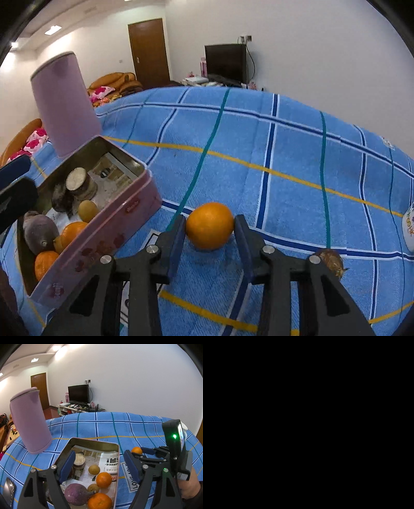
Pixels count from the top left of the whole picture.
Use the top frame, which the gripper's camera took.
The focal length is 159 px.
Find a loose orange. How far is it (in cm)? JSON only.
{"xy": [210, 225], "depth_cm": 10.8}
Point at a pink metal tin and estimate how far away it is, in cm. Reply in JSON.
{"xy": [109, 233], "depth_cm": 10.9}
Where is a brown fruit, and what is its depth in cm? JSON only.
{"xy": [331, 261], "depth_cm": 8.4}
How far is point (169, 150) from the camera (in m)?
0.209
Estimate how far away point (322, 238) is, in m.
0.117
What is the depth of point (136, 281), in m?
0.052
